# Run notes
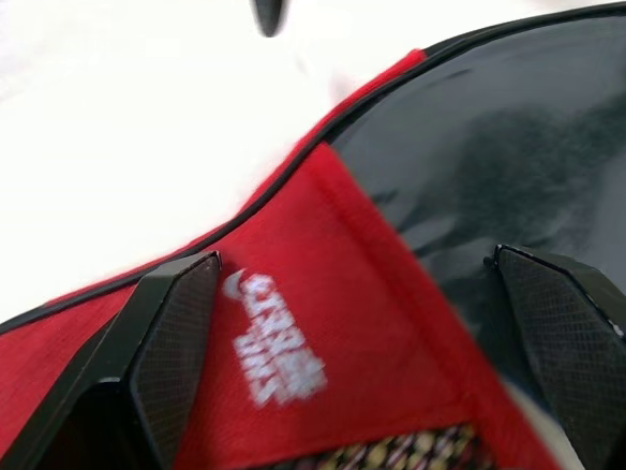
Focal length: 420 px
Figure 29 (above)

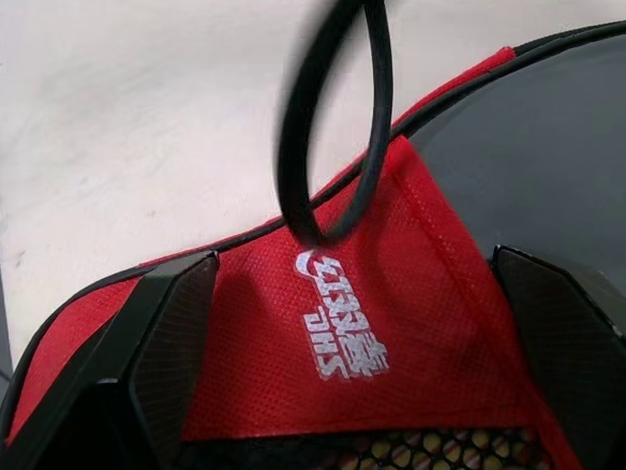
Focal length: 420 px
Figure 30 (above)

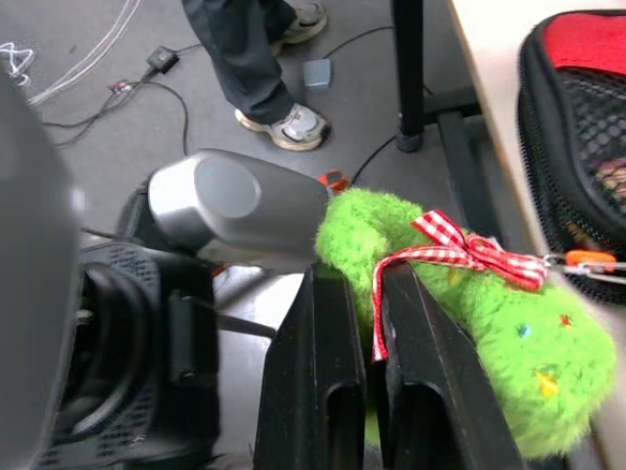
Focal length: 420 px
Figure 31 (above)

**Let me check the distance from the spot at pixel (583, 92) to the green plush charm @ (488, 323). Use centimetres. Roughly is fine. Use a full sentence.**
As the crow flies, the spot at pixel (583, 92) to the green plush charm @ (488, 323) is 13 cm.

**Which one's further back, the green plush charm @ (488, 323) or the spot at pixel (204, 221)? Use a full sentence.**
Of the green plush charm @ (488, 323) and the spot at pixel (204, 221), the more remote from the camera is the spot at pixel (204, 221).

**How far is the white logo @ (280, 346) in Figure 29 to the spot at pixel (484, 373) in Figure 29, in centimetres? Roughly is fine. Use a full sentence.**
The distance of the white logo @ (280, 346) in Figure 29 from the spot at pixel (484, 373) in Figure 29 is about 4 cm.

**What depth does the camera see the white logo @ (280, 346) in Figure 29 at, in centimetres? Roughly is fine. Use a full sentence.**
Seen from the camera, the white logo @ (280, 346) in Figure 29 lies at a depth of 9 cm.

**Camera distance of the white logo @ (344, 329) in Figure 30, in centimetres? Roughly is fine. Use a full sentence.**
Along the camera's viewing axis, the white logo @ (344, 329) in Figure 30 is 9 cm out.

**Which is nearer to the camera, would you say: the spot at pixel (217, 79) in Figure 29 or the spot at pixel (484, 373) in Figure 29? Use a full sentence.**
Of the spot at pixel (217, 79) in Figure 29 and the spot at pixel (484, 373) in Figure 29, the camera is closer to the spot at pixel (484, 373) in Figure 29.

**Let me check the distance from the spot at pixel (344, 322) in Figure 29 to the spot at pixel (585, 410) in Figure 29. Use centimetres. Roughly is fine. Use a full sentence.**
The 3D distance between the spot at pixel (344, 322) in Figure 29 and the spot at pixel (585, 410) in Figure 29 comes to 5 cm.

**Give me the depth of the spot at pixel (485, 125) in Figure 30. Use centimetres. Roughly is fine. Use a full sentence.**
The image puts the spot at pixel (485, 125) in Figure 30 at a depth of 12 cm.

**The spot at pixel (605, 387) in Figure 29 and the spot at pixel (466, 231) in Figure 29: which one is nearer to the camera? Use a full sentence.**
Of the two, the spot at pixel (605, 387) in Figure 29 and the spot at pixel (466, 231) in Figure 29, the one nearest the camera is the spot at pixel (605, 387) in Figure 29.

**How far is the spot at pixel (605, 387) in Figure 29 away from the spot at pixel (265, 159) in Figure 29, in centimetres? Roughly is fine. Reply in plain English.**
Straight-line distance, the spot at pixel (605, 387) in Figure 29 to the spot at pixel (265, 159) in Figure 29: 10 cm.

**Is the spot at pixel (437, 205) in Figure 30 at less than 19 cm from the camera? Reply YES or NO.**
YES

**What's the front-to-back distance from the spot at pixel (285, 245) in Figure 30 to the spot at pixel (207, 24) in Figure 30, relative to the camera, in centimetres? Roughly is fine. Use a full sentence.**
The spot at pixel (207, 24) in Figure 30 is farther from the camera than the spot at pixel (285, 245) in Figure 30 by 8 cm.

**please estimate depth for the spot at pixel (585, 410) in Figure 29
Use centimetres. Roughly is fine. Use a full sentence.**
The camera sees the spot at pixel (585, 410) in Figure 29 at a depth of 7 cm.

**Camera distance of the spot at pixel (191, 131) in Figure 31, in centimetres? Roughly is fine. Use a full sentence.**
The estimated depth of the spot at pixel (191, 131) in Figure 31 from the camera is 124 cm.

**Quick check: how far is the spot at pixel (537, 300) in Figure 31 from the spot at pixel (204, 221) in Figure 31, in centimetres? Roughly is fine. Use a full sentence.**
The estimated distance from the spot at pixel (204, 221) in Figure 31 to the spot at pixel (537, 300) in Figure 31 is 24 cm.

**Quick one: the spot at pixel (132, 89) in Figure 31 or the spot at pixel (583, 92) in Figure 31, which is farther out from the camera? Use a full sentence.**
In terms of distance to the camera, between the spot at pixel (583, 92) in Figure 31 and the spot at pixel (132, 89) in Figure 31 the larger belongs to the spot at pixel (132, 89) in Figure 31.

